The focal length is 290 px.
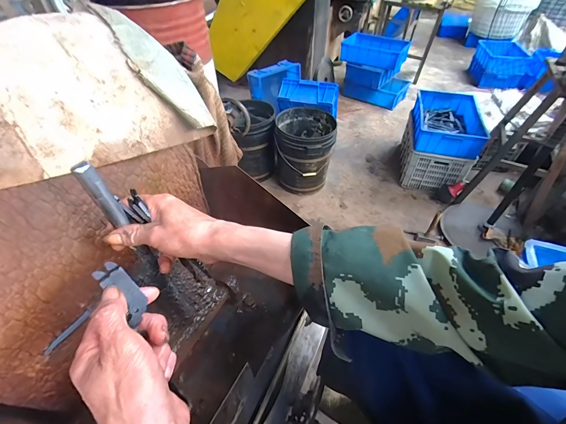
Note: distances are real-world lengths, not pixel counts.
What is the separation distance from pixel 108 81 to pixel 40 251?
0.251 m

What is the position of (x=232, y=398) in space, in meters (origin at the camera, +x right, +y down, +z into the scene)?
(-0.059, 0.220, 0.349)

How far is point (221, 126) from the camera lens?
0.660 m

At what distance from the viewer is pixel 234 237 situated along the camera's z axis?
316 millimetres

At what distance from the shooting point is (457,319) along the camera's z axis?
25.3cm

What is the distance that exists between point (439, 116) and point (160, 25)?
5.843ft

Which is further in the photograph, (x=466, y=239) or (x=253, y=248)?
(x=466, y=239)

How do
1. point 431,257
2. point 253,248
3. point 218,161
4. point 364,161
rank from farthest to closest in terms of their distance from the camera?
point 364,161
point 218,161
point 253,248
point 431,257

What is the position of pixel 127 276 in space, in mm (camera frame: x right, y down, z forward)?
(-141, 58, 268)

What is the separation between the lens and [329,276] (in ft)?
0.954

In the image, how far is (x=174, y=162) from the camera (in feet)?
1.698

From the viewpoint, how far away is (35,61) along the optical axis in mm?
366

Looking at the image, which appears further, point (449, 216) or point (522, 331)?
point (449, 216)

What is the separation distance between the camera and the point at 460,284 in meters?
0.246

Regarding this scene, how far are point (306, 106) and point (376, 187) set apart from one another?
719mm

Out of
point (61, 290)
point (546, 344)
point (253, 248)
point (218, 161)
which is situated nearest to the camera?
point (546, 344)

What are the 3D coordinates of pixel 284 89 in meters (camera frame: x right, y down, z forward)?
(0.008, -0.798, 1.913)

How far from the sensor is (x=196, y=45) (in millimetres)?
1713

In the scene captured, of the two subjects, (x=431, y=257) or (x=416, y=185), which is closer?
(x=431, y=257)

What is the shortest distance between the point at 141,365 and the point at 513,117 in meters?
2.083

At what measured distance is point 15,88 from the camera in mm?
336

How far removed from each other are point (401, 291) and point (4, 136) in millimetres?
449

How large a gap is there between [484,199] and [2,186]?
7.570 feet
